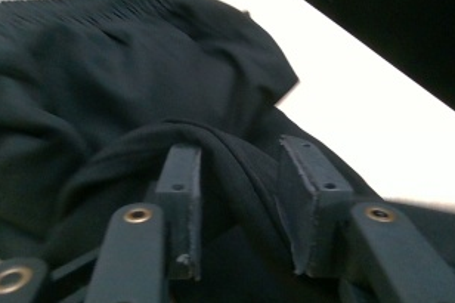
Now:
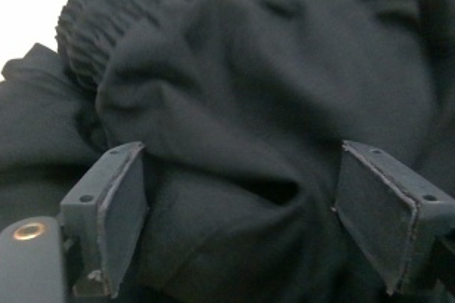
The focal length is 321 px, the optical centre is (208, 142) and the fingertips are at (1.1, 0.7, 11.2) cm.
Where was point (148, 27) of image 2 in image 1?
[5, 40]
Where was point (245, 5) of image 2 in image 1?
[87, 32]
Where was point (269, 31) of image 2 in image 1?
[101, 51]
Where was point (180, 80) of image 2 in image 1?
[23, 77]
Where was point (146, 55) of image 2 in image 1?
[0, 59]
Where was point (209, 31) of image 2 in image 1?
[52, 47]
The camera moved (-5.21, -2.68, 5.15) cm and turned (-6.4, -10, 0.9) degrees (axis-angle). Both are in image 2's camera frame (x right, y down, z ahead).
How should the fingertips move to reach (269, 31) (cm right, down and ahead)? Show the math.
Match in image 1: (101, 51)
Lens distortion: small
Without the rotation = (101, 51) rotated by (6.4, 10, -0.9) degrees = (156, 17)
Parallax in x = 156 − 269 = -113 px
Pixels from centre = 156 − 208 = -52 px
Depth = (focal length × move right − pixels from centre × move ahead) / parallax = (321 × (-5.21) − (-52) × 5.15) / (-113) = (-1672.41 − (-267.8)) / (-113) = -1404.61 / (-113) = 12.4 cm
Right of the camera = (x − centre x) × depth / focal length = (269 − 208) × 12.4 / 321 = 2.4 cm
Down from the camera = (y − centre y) × depth / focal length = (31 − 142) × 12.4 / 321 = -4.3 cm
From the fingertips = (right, down, depth) − fingertips = (2.4, -4.3, 12.4) − (1.1, 0.7, 11.2) = (1.3, -5.0, 1.2) cm
Between the fingers? no
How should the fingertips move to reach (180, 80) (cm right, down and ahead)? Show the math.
Match in image 1: (23, 77)
Lens distortion: small
Without the rotation = (23, 77) rotated by (6.4, 10, -0.9) degrees = (86, 48)
Parallax in x = 86 − 180 = -94 px
Pixels from centre = 86 − 208 = -122 px
Depth = (focal length × move right − pixels from centre × move ahead) / parallax = (321 × (-5.21) − (-122) × 5.15) / (-94) = (-1672.41 − (-628.3)) / (-94) = -1044.11 / (-94) = 11.1 cm
Right of the camera = (x − centre x) × depth / focal length = (180 − 208) × 11.1 / 321 = -1.0 cm
Down from the camera = (y − centre y) × depth / focal length = (80 − 142) × 11.1 / 321 = -2.1 cm
From the fingertips = (right, down, depth) − fingertips = (-1.0, -2.1, 11.1) − (1.1, 0.7, 11.2) = (-2.1, -2.8, -0.1) cm
Between the fingers? no
